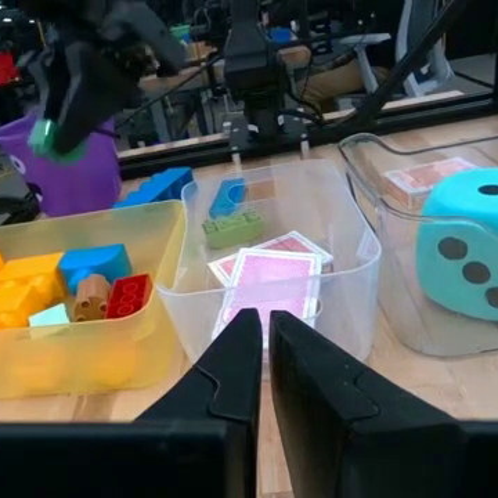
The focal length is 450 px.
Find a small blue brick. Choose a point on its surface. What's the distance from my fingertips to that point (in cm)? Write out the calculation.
Where the fingertips would meet: at (267, 331), depth: about 11.0 cm
Small blue brick: at (104, 260), depth: about 42.5 cm
Forward = object depth - fingertip depth = 42.5 - 11.0 = 31.5 cm
Right of the fingertips: about -12.5 cm
Down from the fingertips: about -1.2 cm
Straight-line distance = sqrt(forward^2 + right^2 + down^2) = sqrt(31.5^2 + (-12.5)^2 + (-1.2)^2) = 33.9 cm
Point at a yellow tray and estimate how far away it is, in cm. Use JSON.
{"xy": [107, 354], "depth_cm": 30.1}
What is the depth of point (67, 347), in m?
0.298
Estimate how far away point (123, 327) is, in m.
0.288
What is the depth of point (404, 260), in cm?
27.1
